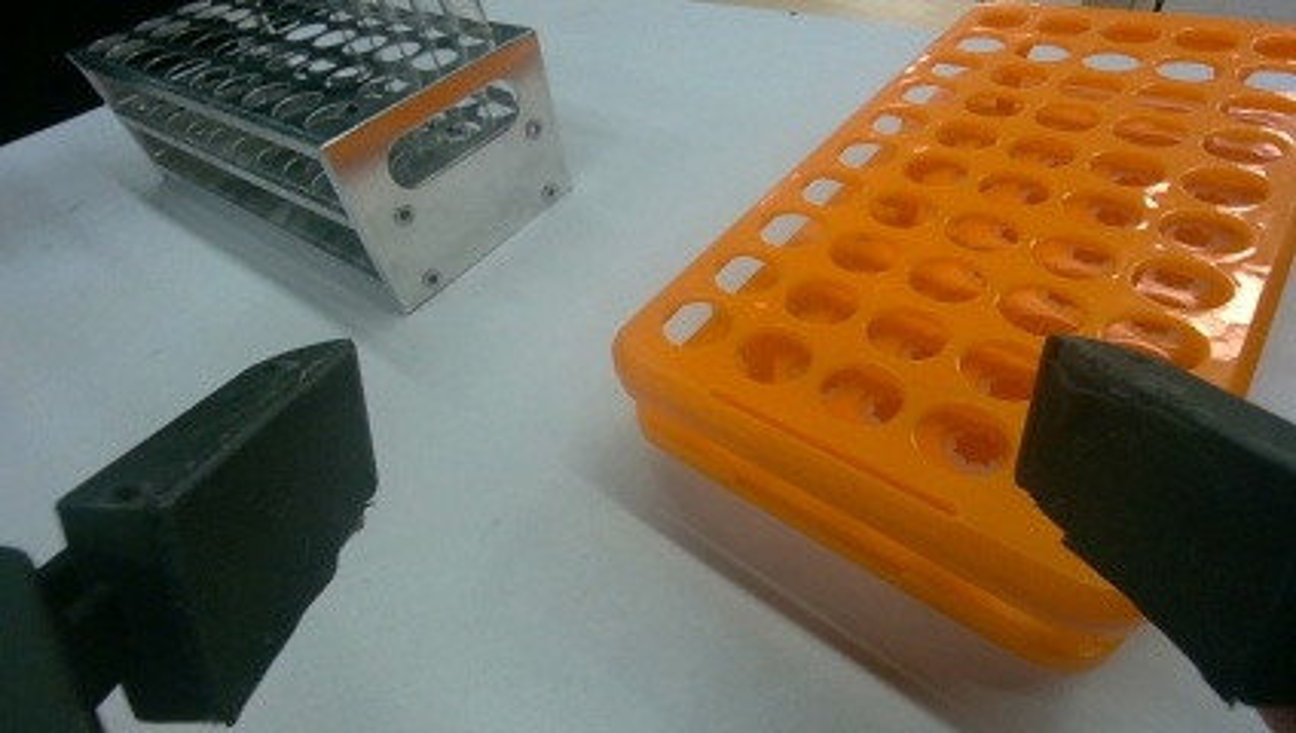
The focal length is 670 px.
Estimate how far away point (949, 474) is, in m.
0.128
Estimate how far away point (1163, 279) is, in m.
0.158
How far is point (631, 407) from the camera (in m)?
0.217
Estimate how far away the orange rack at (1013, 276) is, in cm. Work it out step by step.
Actual span ≈ 12.7 cm
Edge pixels: (821, 149), (1242, 392)
Span in pixels = √((1242 - 821)² + (392 - 149)²) = 486 px
Depth = focal length × actual span / span in pixels = 670 × 12.7 / 486 = 17.5 cm
